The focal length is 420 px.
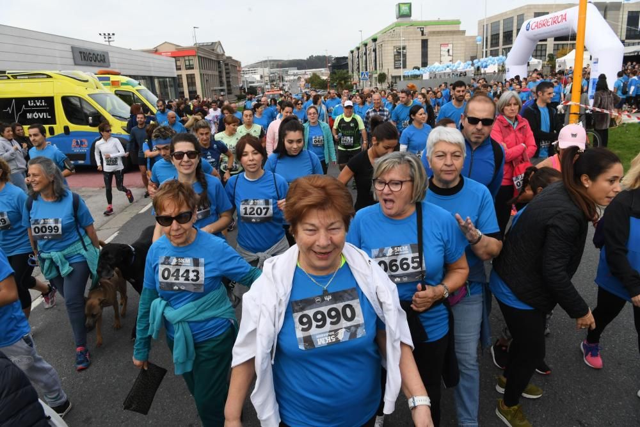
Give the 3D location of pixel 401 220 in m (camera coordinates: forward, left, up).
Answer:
(2.42, -0.47, -0.04)

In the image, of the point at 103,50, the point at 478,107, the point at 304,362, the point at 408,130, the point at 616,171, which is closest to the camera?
the point at 304,362

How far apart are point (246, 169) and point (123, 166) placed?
6.30 m

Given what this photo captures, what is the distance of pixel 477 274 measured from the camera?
2.82 m

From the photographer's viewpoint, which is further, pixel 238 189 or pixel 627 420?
pixel 238 189

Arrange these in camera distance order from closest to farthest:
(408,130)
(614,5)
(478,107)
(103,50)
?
(478,107)
(408,130)
(103,50)
(614,5)

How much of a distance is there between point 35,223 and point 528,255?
13.5ft

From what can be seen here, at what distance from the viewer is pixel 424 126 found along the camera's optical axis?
6.59 metres

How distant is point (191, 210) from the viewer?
266 cm

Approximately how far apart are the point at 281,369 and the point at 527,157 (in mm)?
3991

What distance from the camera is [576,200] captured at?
96.0 inches

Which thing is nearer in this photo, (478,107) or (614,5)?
(478,107)

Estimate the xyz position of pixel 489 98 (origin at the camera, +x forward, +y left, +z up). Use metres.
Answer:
(3.65, -1.47, 1.00)

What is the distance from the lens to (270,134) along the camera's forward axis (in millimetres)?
8578

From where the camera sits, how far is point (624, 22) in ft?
245

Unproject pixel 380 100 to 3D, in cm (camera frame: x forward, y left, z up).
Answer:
(1204, -173, 321)

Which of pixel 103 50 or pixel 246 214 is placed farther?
pixel 103 50

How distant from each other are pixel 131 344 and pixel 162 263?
214 centimetres

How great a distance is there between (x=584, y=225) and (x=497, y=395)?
1589 mm

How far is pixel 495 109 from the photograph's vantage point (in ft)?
12.0

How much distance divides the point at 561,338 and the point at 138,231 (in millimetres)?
6793

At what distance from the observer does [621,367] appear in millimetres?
3467

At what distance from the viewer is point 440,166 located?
2740mm
